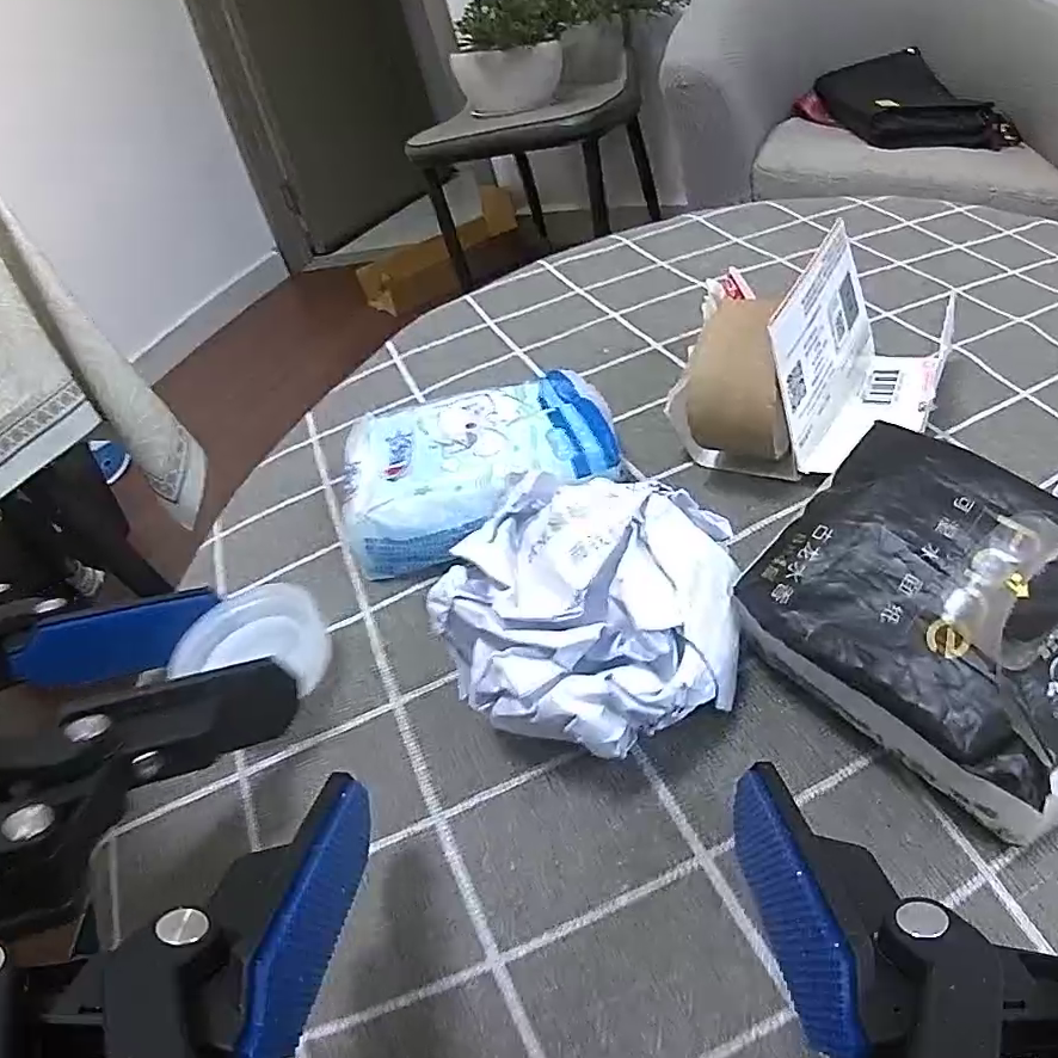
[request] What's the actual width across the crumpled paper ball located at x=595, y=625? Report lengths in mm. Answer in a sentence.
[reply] The span of the crumpled paper ball located at x=595, y=625 from edge to edge is 58 millimeters.
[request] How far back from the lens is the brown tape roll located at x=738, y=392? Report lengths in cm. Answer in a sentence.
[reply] The camera is separated from the brown tape roll located at x=738, y=392 by 16.5 centimeters.
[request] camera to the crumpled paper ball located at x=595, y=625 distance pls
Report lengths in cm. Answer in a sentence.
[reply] The distance between the lens and the crumpled paper ball located at x=595, y=625 is 12.3 centimeters.
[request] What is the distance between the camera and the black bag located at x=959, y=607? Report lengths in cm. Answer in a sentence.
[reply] The z-distance from the camera to the black bag located at x=959, y=607 is 11.2 centimeters.
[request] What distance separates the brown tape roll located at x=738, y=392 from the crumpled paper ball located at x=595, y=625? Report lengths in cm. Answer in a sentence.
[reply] A string stretched from the brown tape roll located at x=738, y=392 to the crumpled paper ball located at x=595, y=625 would measure 7.7 centimeters.
